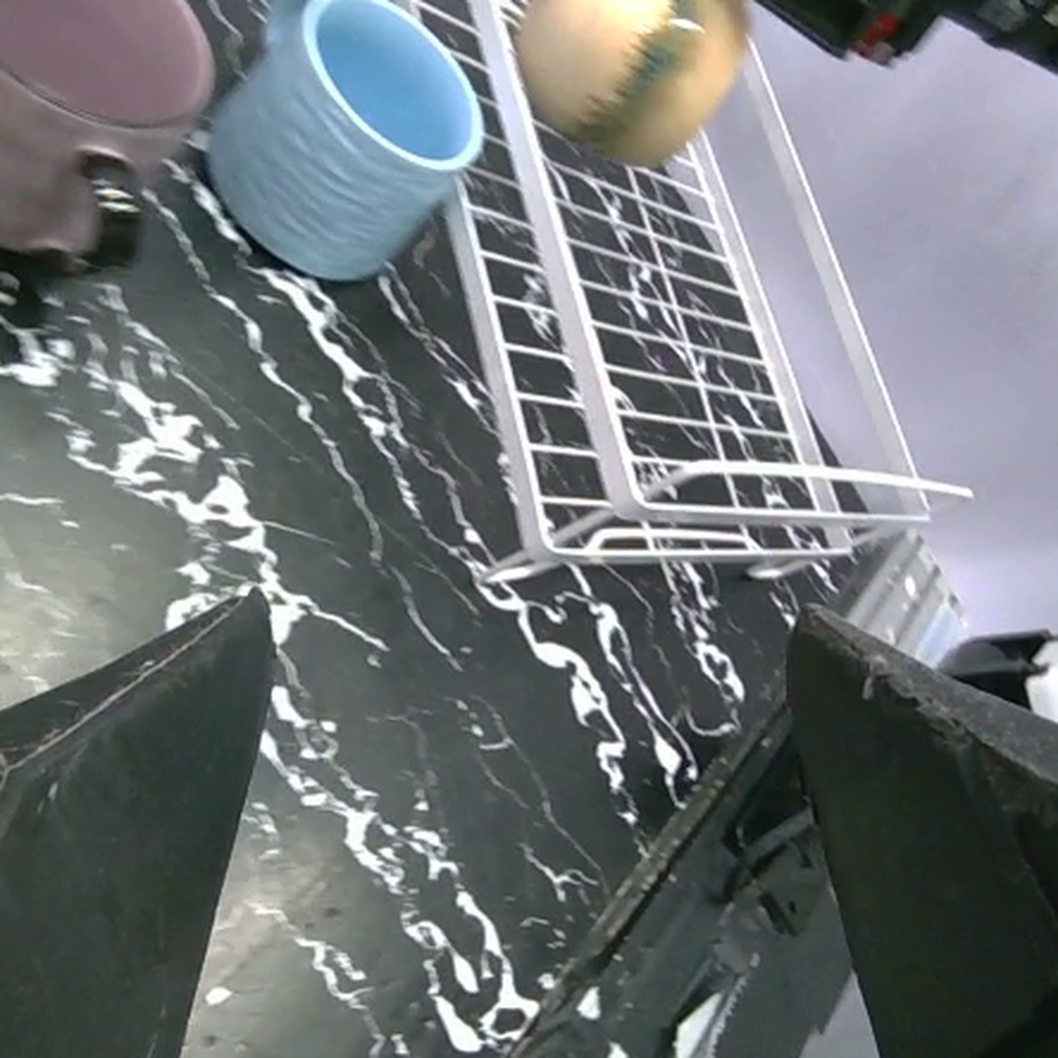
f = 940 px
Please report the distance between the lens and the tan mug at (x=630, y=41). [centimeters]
39.8 centimeters
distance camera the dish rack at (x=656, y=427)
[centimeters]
58.6 centimeters
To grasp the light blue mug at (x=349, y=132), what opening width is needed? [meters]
0.094 meters
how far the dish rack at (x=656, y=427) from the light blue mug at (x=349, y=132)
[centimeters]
27.9 centimeters
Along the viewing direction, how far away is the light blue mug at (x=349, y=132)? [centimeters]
37.5 centimeters
